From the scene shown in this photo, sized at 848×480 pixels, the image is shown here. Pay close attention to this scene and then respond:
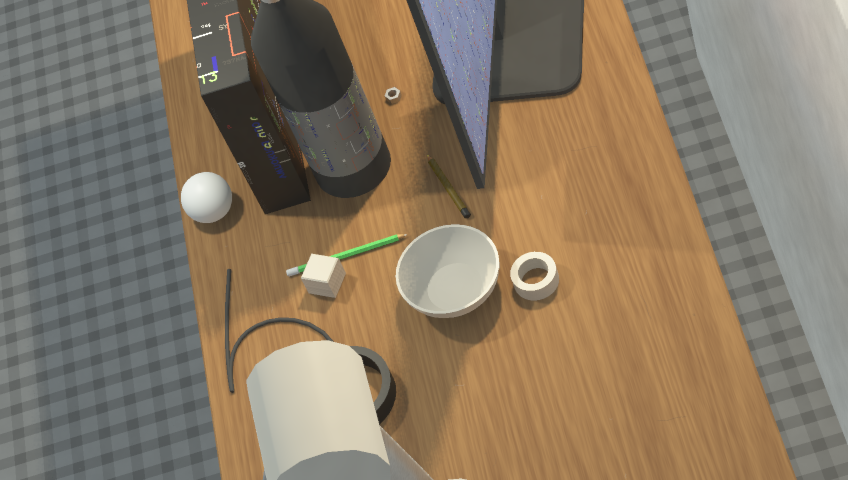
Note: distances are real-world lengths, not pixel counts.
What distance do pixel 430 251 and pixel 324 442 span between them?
68.0 cm

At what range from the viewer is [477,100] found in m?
1.949

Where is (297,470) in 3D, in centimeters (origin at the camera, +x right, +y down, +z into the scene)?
(-9.0, 16.4, 135.0)

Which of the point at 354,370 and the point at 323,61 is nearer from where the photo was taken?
the point at 354,370

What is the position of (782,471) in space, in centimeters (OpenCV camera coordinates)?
(33.8, 21.8, 178.9)

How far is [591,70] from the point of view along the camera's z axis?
211.8 centimetres

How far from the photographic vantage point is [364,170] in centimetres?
207.0

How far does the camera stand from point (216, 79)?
6.396ft

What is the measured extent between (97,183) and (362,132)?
1336mm

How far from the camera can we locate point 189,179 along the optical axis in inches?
82.75

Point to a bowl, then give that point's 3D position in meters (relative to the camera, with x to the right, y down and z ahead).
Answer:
[448, 271], at (0.026, 0.033, 2.006)

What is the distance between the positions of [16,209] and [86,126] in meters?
0.196

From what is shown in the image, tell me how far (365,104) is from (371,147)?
5.4 centimetres

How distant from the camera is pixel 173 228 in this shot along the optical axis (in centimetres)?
317.5

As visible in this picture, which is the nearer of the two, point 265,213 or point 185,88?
point 265,213

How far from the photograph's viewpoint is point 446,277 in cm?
200.2

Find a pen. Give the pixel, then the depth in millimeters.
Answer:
(448, 187), 2064 millimeters

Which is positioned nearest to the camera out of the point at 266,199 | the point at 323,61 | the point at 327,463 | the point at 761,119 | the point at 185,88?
the point at 327,463

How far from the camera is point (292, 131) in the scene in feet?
6.698
